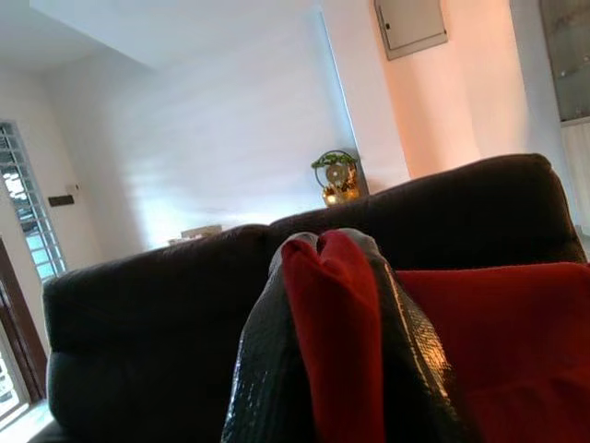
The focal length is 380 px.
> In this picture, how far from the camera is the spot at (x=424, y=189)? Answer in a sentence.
From the lens, the spot at (x=424, y=189) is about 86.4cm away.
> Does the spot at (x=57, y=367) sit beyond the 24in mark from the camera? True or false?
true
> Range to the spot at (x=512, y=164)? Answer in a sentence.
Measured from the camera, the spot at (x=512, y=164) is 85.2cm away.
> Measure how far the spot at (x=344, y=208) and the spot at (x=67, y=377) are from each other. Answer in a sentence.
The vector from the spot at (x=344, y=208) to the spot at (x=67, y=377) has a length of 82.7cm.
